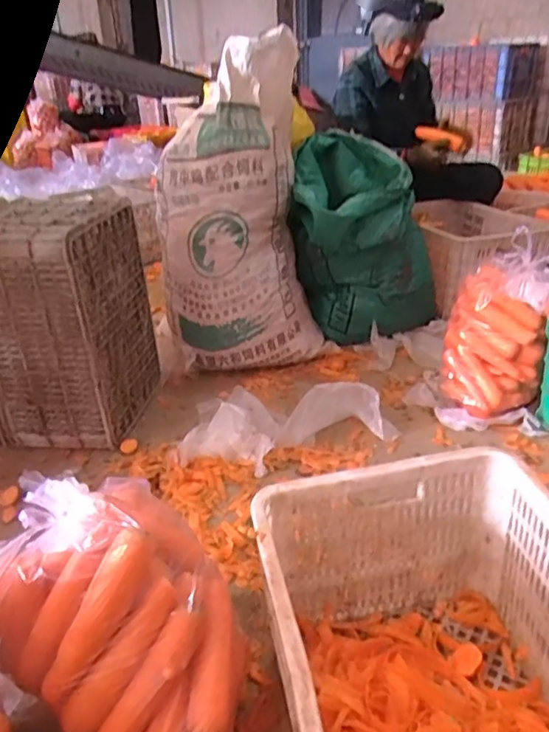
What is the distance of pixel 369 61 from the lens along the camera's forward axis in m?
1.965

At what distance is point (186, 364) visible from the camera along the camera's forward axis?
1543mm

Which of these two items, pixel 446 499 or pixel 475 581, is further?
pixel 475 581

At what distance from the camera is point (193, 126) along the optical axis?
54.64 inches

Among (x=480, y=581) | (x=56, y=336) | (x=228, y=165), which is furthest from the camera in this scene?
(x=228, y=165)

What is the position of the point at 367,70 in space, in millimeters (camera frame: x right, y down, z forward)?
(315, -998, 1970)

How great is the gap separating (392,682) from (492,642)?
177 mm

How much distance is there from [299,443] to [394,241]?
62.4cm

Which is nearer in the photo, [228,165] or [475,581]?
[475,581]

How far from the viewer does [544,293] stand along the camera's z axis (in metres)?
1.224

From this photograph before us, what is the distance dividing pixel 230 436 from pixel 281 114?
32.36 inches

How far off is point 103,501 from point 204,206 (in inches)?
34.20

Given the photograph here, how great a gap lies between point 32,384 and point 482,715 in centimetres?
100.1

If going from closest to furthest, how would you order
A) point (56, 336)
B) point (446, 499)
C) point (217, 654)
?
1. point (217, 654)
2. point (446, 499)
3. point (56, 336)

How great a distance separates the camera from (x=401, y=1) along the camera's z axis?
182.8cm

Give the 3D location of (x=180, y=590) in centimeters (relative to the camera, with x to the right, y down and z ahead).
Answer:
(-11.4, 27.3, 71.0)

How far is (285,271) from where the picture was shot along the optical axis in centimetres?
153.0

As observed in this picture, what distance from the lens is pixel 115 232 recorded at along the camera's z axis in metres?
1.263

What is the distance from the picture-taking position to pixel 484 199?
6.766 ft

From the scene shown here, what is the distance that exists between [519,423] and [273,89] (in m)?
0.970

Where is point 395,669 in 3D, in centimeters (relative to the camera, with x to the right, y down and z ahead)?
(15.6, 39.0, 75.0)

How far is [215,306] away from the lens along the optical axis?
1.448 m

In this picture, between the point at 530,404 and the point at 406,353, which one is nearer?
the point at 530,404
